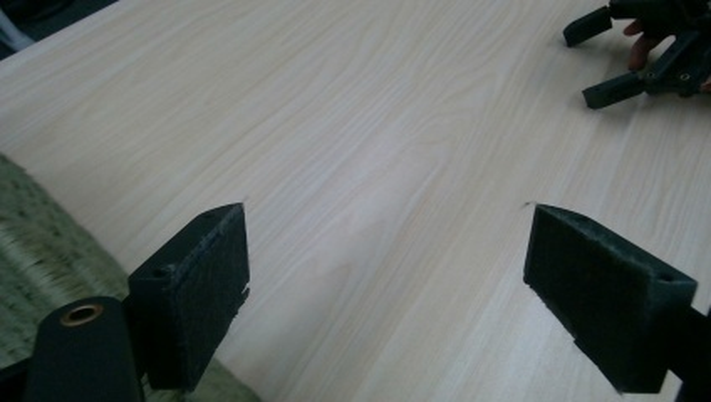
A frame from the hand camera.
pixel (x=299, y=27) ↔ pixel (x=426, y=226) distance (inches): 10
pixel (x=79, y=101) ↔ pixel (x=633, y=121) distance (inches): 19
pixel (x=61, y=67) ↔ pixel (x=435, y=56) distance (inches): 13
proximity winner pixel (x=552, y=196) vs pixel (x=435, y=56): pixel (x=552, y=196)
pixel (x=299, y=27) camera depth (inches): 14
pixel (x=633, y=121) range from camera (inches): 13
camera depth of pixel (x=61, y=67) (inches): 13
